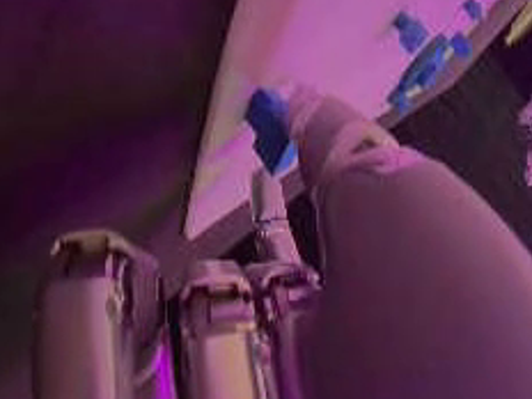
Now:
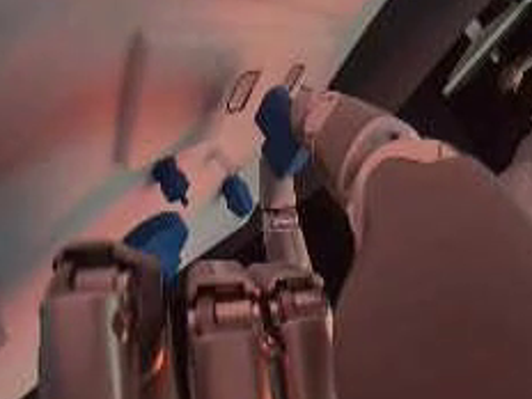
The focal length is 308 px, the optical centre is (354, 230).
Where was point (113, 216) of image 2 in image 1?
[446, 16]
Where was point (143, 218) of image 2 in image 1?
[441, 30]
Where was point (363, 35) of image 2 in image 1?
out of view
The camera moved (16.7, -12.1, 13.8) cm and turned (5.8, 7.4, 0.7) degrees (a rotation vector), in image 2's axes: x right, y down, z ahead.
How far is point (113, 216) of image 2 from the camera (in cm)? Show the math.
Match in image 1: (446, 16)
Lens distortion: too large to triangulate
Depth: about 12.6 cm
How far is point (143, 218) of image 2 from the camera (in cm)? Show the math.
Match in image 1: (441, 30)
Lens distortion: too large to triangulate
Depth: about 15.2 cm
